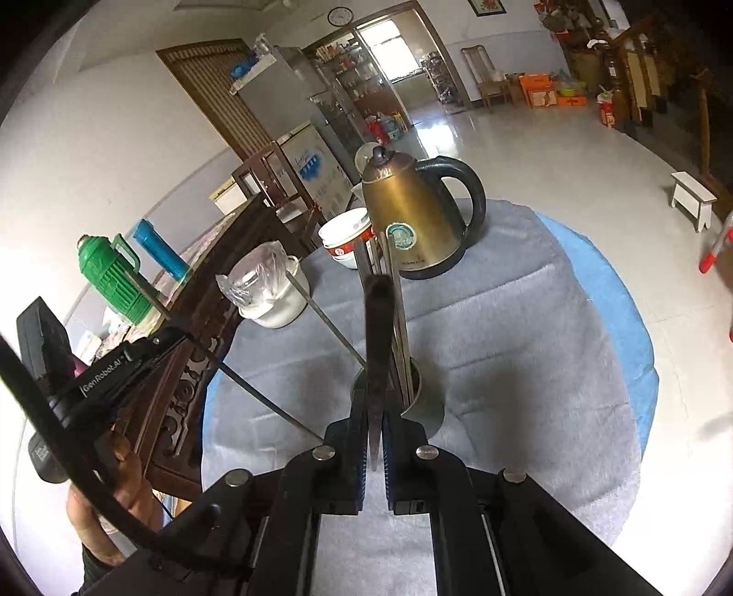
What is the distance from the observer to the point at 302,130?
1.871 metres

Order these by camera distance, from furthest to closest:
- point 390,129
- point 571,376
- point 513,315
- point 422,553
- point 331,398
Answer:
1. point 390,129
2. point 331,398
3. point 513,315
4. point 571,376
5. point 422,553

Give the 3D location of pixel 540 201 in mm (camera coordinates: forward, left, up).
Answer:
(1340, -1005, 725)

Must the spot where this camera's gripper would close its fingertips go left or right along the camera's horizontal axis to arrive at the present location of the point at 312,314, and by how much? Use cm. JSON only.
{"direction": "left", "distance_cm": 12.7}

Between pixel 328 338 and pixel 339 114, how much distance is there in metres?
3.101

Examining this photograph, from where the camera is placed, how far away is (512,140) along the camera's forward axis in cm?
197.6

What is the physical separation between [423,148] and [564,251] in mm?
2961

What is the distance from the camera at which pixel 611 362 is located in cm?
24.0

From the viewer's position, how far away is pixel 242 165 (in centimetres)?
136.3

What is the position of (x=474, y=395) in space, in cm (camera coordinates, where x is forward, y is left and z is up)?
(32.8, -12.9, -9.0)

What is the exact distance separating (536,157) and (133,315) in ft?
8.366

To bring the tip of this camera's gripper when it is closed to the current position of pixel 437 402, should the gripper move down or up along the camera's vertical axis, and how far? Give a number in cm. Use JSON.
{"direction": "down", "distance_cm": 6.1}

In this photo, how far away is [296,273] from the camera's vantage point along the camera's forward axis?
578mm

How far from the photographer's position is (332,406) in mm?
422

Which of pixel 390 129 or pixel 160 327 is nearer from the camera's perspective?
pixel 160 327

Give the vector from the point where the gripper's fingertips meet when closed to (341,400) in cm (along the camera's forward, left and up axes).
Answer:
(29.2, 4.7, -8.2)

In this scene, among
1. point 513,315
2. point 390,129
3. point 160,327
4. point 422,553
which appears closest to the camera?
point 422,553

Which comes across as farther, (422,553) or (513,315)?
(513,315)

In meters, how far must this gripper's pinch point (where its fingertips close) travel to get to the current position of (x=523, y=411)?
0.243

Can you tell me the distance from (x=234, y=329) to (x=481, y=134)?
118.13 inches

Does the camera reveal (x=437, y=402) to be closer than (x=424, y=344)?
Yes

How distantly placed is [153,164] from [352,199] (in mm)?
1786

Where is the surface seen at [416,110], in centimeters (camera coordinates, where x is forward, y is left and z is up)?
(360.3, -73.9, 348.9)

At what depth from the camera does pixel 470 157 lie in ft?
6.757

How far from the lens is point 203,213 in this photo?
1.648m

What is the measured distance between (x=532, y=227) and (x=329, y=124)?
2.624 metres

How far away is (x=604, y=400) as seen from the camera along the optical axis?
0.751 feet
